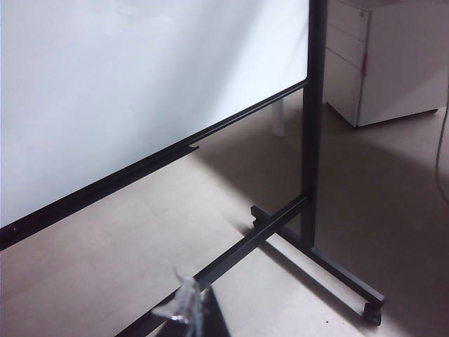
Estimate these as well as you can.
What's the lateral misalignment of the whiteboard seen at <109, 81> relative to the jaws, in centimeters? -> left 15.4 cm
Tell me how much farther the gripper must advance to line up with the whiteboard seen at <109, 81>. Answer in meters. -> 0.362 m
